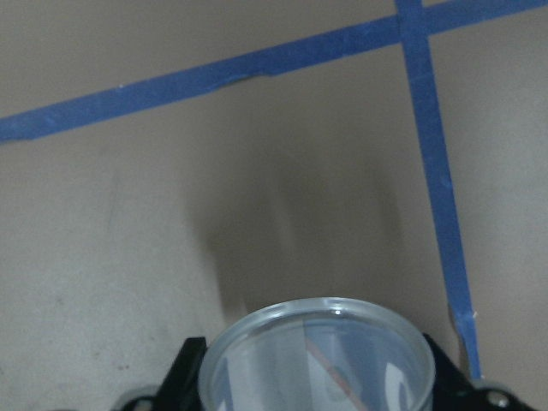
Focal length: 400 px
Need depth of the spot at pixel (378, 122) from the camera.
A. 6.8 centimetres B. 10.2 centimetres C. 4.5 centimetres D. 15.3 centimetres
D
